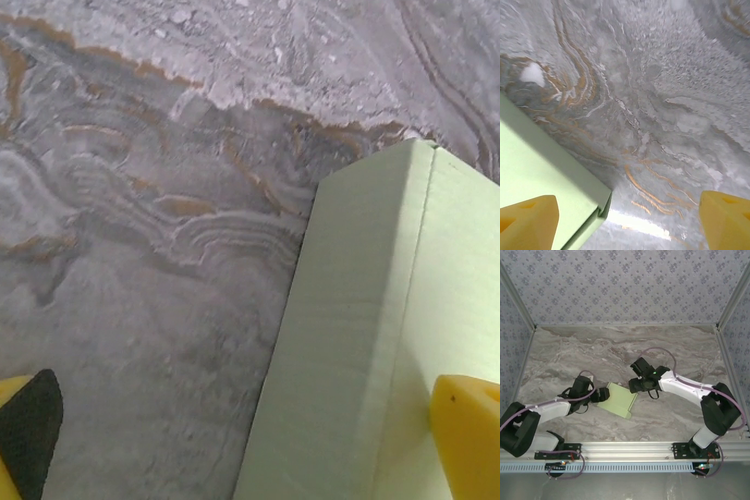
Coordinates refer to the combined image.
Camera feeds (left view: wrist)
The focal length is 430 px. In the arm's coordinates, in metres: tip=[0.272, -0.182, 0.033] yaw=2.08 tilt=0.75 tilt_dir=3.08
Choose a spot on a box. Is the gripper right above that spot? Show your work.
Box: pixel (445, 305)
Going straight down, the gripper lands at: (201, 384)
Gap right in the image: about 0.042 m
Gap up in the image: about 0.020 m
Image right, in the arm's axes = (cos(yaw), sin(yaw)) = (cos(2.08), sin(2.08)) = (-0.487, 0.873)
Image up, in the arm's axes = (-sin(yaw), cos(yaw)) = (-0.873, -0.487)
Move = gap right * image right + gap up * image up = 0.042 * (-0.487, 0.873) + 0.020 * (-0.873, -0.487) = (-0.038, 0.027) m
Target = tip + move = (0.272, -0.182) + (-0.038, 0.027) = (0.234, -0.155) m
Distance to move = sqrt((-0.038)^2 + 0.027^2) = 0.047 m
Lined up (within 0.02 m)? 0.047 >= 0.02, so no
